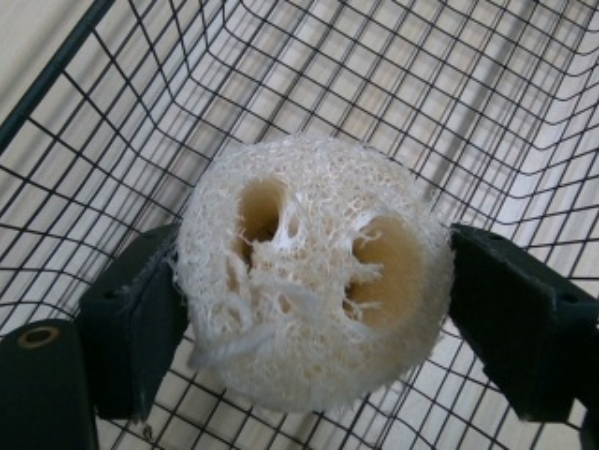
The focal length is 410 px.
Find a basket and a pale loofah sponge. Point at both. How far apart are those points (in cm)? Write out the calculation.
Basket: pixel (510, 94), depth ≈ 18.4 cm
Pale loofah sponge: pixel (315, 267), depth ≈ 7.4 cm
Gap across the image ≈ 11.9 cm
Depth gap = 18.4 − 7.4 = 11.0 cm
Straight-line distance = √(gap across the image² + depth gap²) = √(11.9² + 11.0²) = 16.2 cm
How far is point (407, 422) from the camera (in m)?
0.16
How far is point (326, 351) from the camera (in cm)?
7.1
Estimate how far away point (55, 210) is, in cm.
15.9
